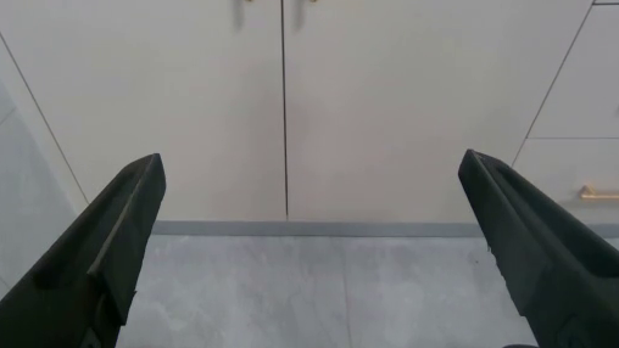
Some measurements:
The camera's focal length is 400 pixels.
> Which is the more distant of the spot at column 268, row 151 and the grey floor @ column 311, row 301? Format: JSON
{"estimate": "grey floor @ column 311, row 301"}
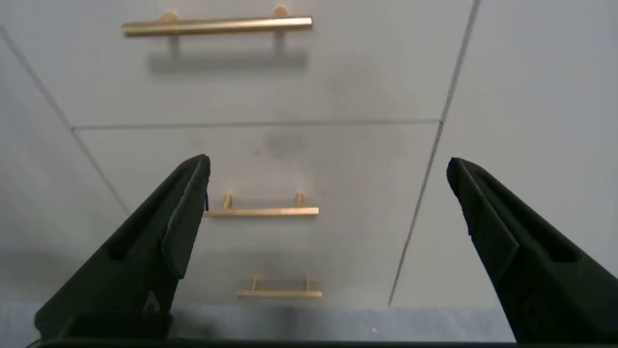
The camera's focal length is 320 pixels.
> Which is the more distant of the spot at column 494, row 45 and the drawers @ column 262, row 156? Format: JSON
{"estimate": "drawers @ column 262, row 156"}
